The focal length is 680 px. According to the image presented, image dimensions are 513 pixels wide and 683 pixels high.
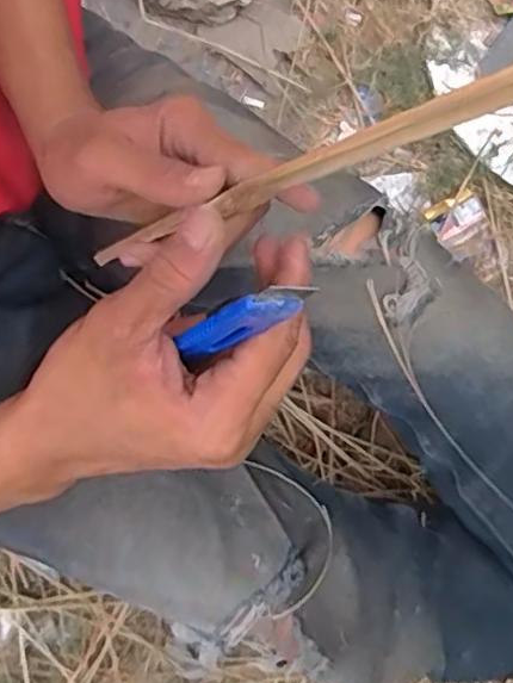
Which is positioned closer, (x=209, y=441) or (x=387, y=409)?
(x=209, y=441)

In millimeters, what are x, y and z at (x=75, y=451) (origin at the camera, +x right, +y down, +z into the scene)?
(-74, 42, 297)

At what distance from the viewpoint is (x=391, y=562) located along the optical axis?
0.547 m

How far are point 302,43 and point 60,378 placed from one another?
0.648 meters

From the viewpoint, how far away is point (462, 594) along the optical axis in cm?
58.8

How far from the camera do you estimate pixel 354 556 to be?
53.0cm

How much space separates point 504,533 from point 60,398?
409mm

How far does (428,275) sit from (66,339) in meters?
0.284

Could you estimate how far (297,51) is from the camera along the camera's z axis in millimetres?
794

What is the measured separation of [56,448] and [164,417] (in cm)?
5.2

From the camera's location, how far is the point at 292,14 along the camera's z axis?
2.590 feet

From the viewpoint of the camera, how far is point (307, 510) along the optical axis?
0.527 meters

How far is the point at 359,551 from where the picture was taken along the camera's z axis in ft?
1.755

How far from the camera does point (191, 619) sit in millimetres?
523

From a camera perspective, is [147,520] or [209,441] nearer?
[209,441]

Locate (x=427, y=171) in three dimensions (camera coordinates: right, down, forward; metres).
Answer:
(0.205, -0.205, 0.781)

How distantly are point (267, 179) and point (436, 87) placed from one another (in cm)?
61.0

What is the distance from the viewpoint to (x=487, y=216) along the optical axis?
0.780 m

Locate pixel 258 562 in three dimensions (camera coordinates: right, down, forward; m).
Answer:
(0.002, 0.146, 0.507)

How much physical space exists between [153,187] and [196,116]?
4.5cm

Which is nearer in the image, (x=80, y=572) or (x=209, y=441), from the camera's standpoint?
(x=209, y=441)
